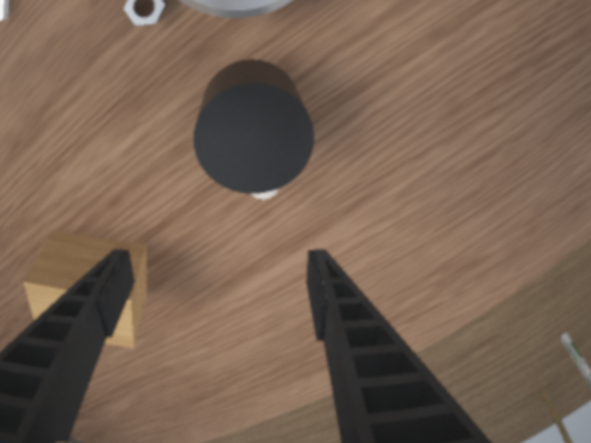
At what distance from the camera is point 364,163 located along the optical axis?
259 millimetres

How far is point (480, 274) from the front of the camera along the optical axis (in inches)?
13.25

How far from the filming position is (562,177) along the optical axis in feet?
0.947

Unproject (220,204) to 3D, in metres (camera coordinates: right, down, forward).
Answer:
(-0.049, -0.011, 0.264)

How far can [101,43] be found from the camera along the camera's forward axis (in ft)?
0.638

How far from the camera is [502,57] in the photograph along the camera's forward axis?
22.7 cm

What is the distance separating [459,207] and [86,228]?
27.3cm

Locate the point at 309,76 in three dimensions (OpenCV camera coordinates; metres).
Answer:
(0.009, -0.083, 0.223)

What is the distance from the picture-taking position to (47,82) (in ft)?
0.659

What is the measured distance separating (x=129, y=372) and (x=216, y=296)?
5.68 inches

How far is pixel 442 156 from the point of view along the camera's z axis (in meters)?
0.264

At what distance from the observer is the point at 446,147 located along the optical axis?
0.854 feet

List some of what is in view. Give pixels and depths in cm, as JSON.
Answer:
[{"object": "block", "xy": [76, 260], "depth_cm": 24.3}, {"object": "nut", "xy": [137, 14], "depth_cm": 18.3}, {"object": "cylinder", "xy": [252, 129], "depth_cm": 18.3}]
